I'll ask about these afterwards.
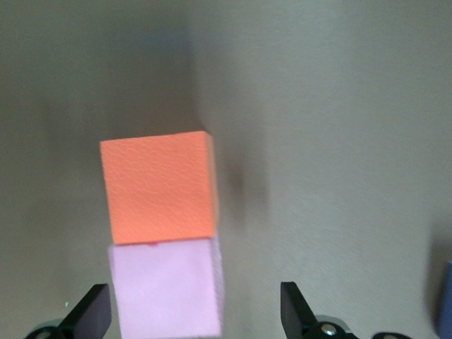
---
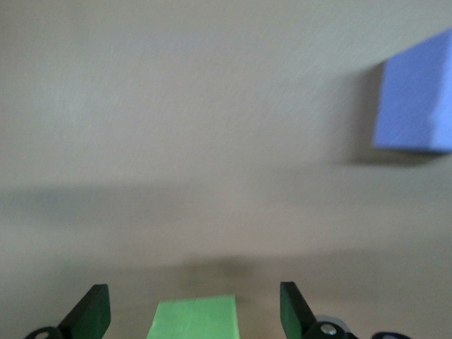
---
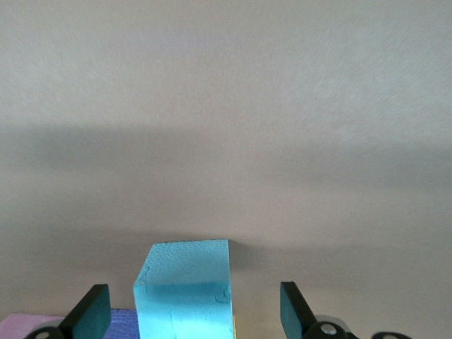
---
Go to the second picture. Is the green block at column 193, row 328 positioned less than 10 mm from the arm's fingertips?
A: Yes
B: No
B
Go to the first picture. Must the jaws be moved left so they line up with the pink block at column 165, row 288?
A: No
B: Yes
B
